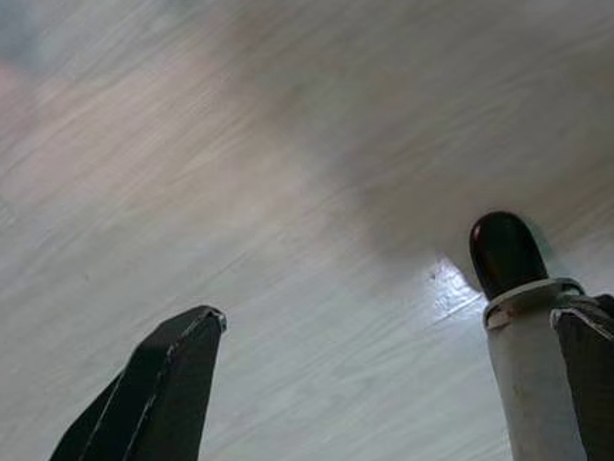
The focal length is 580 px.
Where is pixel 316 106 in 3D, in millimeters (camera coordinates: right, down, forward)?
(9, -125, 581)

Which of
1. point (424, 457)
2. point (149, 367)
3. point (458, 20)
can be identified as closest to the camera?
point (149, 367)

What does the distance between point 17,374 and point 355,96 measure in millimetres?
524

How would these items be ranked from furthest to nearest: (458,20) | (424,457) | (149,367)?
1. (424,457)
2. (458,20)
3. (149,367)

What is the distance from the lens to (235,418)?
0.68 m

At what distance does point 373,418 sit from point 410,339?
0.11 meters

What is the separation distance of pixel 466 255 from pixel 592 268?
130 mm

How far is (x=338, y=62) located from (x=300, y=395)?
0.37 meters

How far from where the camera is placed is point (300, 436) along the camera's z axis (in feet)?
2.21

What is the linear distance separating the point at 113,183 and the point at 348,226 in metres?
0.26

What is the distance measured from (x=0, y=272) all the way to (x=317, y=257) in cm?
37.2

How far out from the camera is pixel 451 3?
1.767ft

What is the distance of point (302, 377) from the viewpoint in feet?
2.15

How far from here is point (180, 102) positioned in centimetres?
60.3

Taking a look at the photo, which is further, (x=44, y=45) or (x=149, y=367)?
(x=44, y=45)

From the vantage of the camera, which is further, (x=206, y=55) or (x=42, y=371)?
(x=42, y=371)

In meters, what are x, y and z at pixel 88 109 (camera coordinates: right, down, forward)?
(-0.231, -0.128, 0.622)

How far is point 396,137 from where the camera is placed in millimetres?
576

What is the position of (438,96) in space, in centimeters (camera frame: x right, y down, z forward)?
(13.0, -13.2, 56.0)

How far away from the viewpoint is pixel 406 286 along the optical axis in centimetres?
61.3

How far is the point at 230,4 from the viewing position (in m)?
0.57

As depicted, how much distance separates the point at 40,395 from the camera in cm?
72.0
